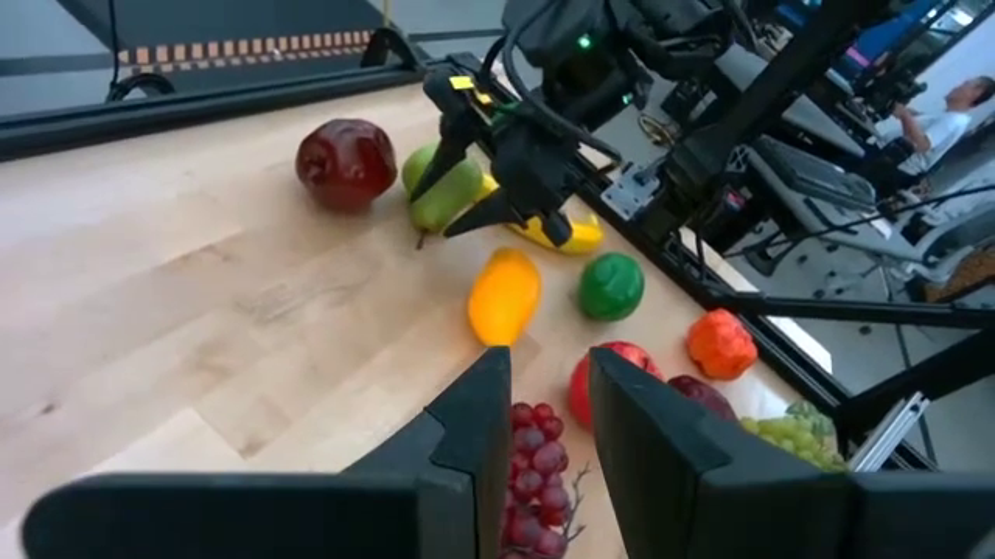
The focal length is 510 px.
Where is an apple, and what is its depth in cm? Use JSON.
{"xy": [347, 165], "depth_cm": 40.2}
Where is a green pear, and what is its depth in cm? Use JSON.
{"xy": [432, 210], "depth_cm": 46.9}
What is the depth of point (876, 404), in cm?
62.8
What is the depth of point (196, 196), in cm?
37.9
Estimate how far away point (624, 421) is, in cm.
8.1
